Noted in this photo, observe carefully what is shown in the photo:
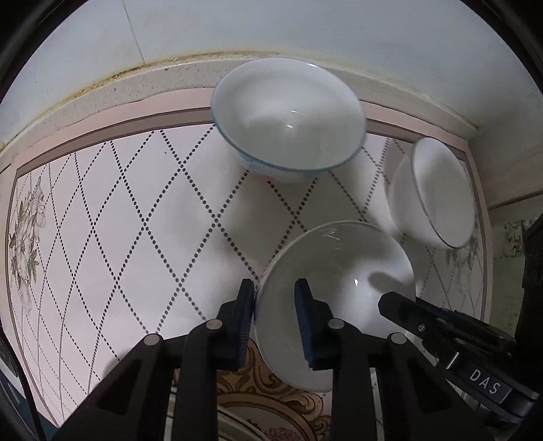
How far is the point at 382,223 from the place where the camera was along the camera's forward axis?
189 mm

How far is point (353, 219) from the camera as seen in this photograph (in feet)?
0.606

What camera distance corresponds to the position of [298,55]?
0.159 metres

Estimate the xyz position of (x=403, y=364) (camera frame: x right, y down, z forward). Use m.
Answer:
(0.042, 0.043, 0.047)

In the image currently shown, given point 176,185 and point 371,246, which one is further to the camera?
point 176,185

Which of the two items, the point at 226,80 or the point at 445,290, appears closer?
the point at 226,80

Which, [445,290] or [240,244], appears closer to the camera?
[240,244]

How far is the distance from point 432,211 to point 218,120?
0.817ft

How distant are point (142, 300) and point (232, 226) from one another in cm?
10.4

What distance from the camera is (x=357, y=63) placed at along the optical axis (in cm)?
16.2

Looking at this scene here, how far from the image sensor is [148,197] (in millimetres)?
161

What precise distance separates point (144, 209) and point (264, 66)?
0.161m

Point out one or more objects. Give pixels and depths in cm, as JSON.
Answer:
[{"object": "gold-edged floral plate", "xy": [272, 407], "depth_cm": 14.7}, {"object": "black-rimmed white bowl", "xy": [438, 190], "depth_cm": 19.8}]

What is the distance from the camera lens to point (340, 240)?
5.15 inches

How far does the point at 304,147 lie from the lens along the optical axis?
7.37 inches

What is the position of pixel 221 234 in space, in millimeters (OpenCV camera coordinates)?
(-42, 2, 166)

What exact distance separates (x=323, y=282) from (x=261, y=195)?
0.087m

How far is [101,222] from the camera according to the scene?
151 mm
